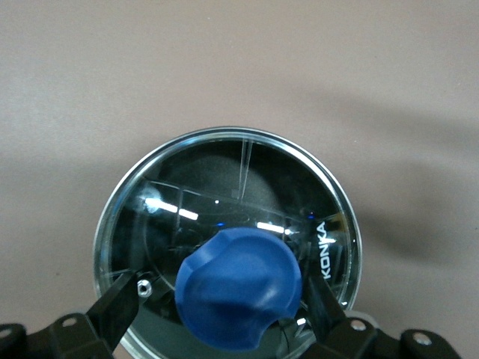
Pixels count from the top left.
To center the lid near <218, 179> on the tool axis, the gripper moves 1 centimetre left and 6 centimetres up.
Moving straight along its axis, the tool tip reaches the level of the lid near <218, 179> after 6 centimetres.
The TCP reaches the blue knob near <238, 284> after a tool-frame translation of 1 centimetre right, 2 centimetres up and 3 centimetres back.
